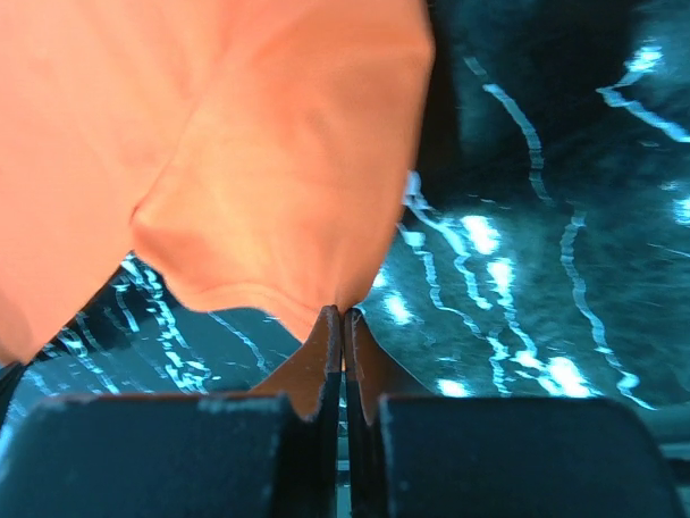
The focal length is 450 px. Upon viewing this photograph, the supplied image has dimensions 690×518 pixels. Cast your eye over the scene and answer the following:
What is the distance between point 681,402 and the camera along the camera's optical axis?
16.2cm

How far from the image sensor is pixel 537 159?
0.14 meters

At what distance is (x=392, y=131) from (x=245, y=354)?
178mm

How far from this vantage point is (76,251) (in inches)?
11.16

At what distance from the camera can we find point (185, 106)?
0.597 feet

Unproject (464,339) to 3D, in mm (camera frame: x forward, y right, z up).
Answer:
(191, 52, -34)

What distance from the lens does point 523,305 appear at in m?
0.17

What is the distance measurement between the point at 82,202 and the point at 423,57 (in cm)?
21.2

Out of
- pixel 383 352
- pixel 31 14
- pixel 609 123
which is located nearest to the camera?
pixel 383 352

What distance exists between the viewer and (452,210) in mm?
162

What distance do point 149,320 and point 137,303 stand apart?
1.4 centimetres

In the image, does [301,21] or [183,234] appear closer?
[301,21]

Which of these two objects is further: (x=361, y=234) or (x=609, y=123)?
(x=361, y=234)

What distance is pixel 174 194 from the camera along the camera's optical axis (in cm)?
20.6

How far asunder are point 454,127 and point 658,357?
4.34 inches

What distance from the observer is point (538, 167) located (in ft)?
0.46

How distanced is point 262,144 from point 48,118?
13.9 cm

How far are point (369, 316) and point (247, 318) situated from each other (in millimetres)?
78

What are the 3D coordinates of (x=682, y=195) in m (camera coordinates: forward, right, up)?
(0.128, 0.099, 0.018)

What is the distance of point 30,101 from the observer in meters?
0.23

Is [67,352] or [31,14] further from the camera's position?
[67,352]

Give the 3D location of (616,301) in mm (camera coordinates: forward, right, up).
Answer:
(153, 95, -15)

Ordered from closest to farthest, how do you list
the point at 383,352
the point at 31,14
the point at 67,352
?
1. the point at 383,352
2. the point at 31,14
3. the point at 67,352
